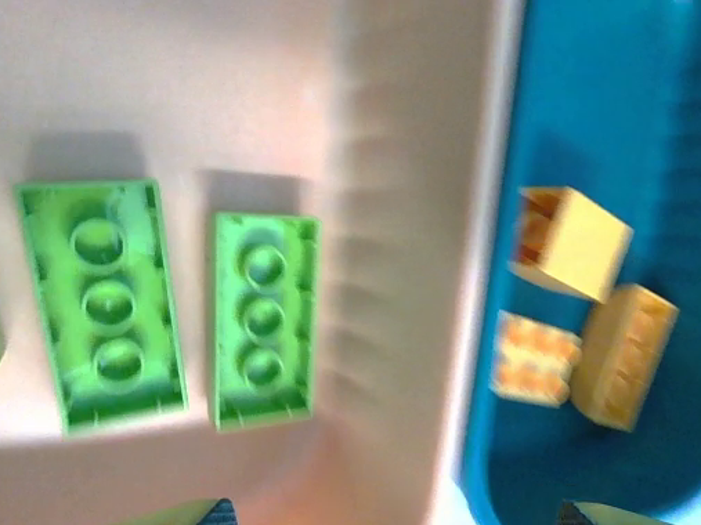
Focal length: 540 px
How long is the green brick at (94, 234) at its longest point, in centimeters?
About 6.3 cm, I think.
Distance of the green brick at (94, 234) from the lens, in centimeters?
The green brick at (94, 234) sits about 13.6 cm away.
